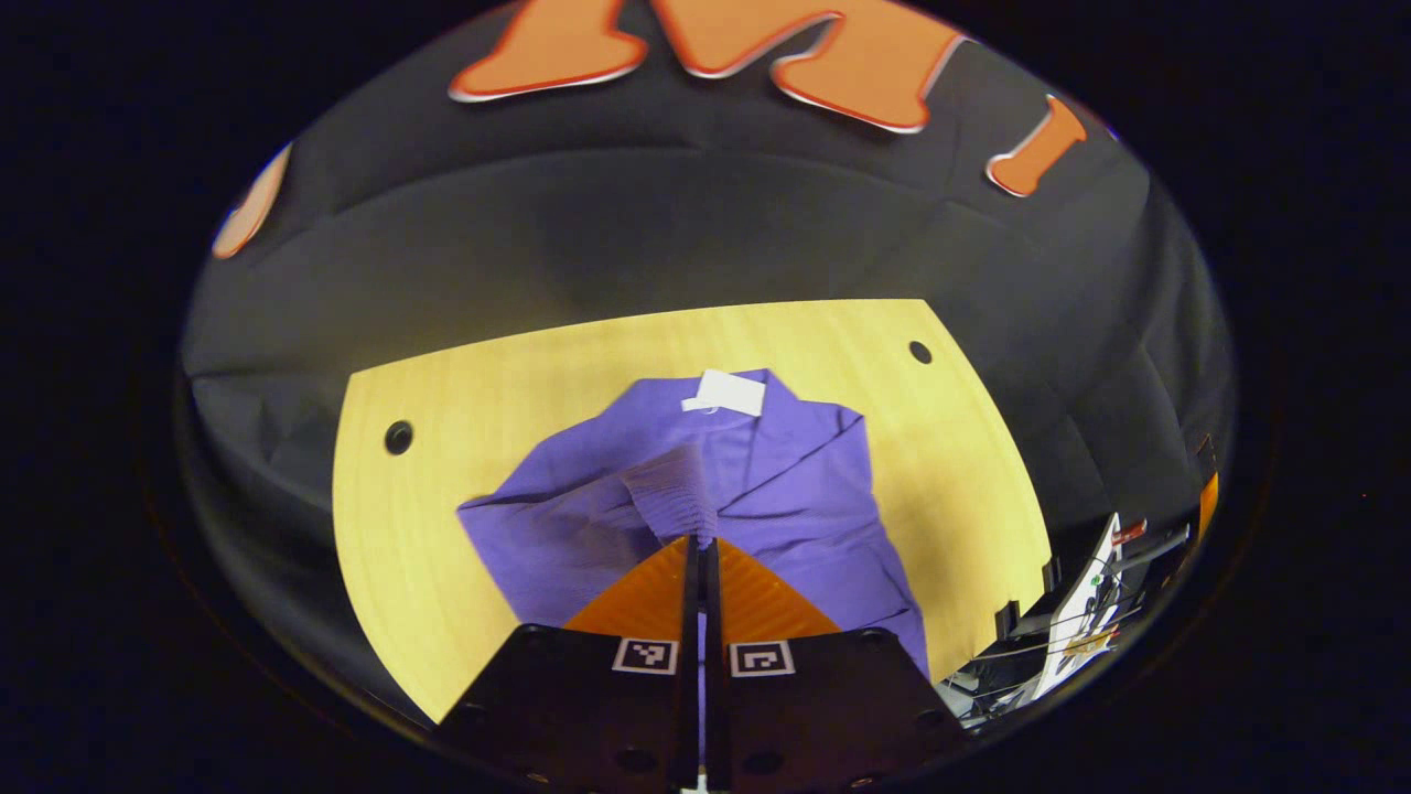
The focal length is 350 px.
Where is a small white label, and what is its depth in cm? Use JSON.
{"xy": [732, 393], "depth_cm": 45.2}
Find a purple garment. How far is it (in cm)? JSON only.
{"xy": [575, 519], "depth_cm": 33.2}
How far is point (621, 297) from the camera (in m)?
0.457
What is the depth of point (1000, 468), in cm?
45.2
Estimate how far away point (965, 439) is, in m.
0.469
